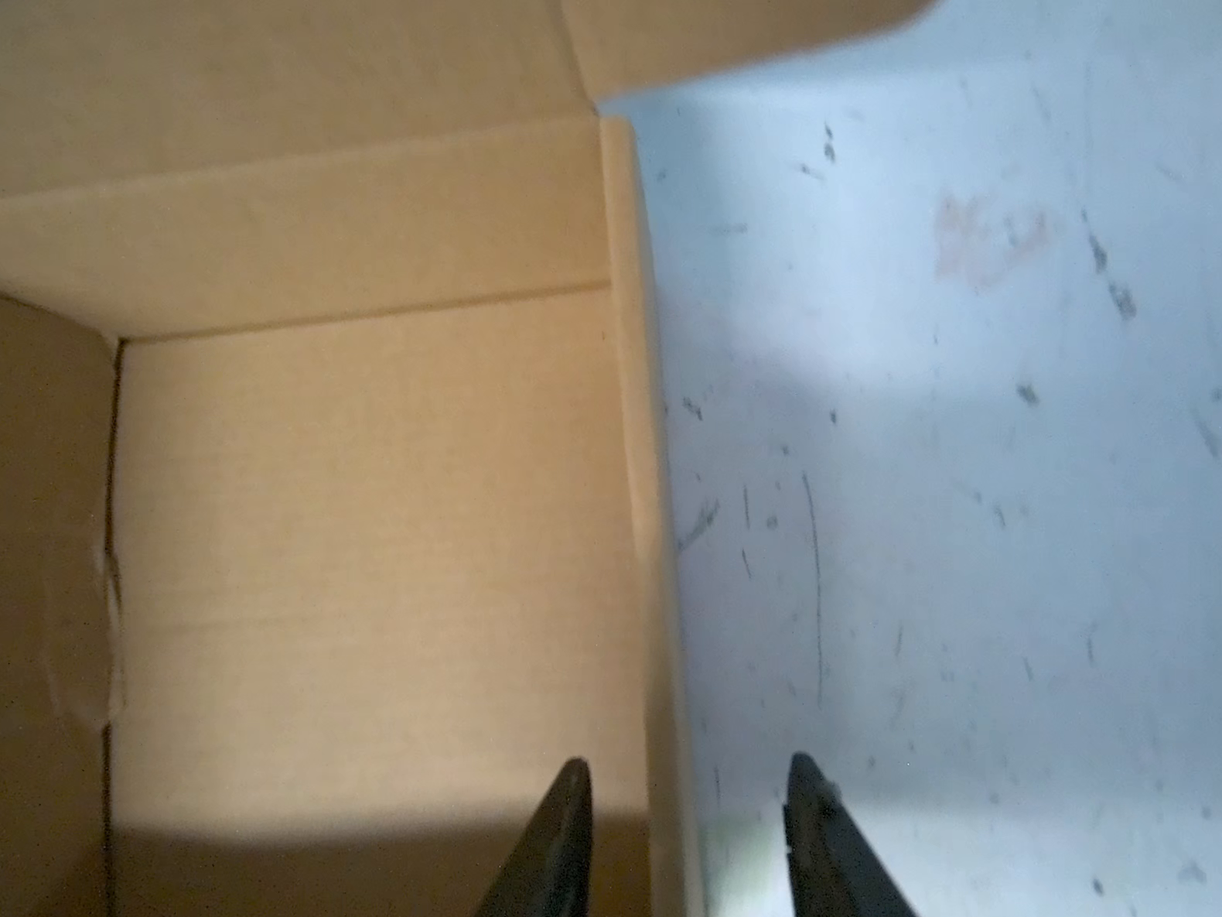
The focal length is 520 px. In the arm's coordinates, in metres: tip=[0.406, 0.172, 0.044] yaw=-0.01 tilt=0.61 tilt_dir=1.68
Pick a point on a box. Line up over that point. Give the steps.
Box: at (299, 552)
Going straight down, the gripper lands at: (688, 726)
Error right in the picture ≈ -0.102 m
Error up in the picture ≈ 0.037 m
Picture right, in the arm's axes = (cos(yaw), sin(yaw)) = (cos(-0.01), sin(-0.01)) = (1.000, -0.010)
Picture up, in the arm's axes = (-sin(yaw), cos(yaw)) = (0.010, 1.000)
Move = error right × picture right + error up × picture up = -0.102 × (1.000, -0.010) + 0.037 × (0.010, 1.000) = (-0.102, 0.038) m
New position = tip + move = (0.406, 0.172) + (-0.102, 0.038) = (0.304, 0.210) m
Distance to move = √((-0.102)² + 0.038²) = 0.109 m
Already lined up (within 0.02 m)? 0.109 ≥ 0.02, so no
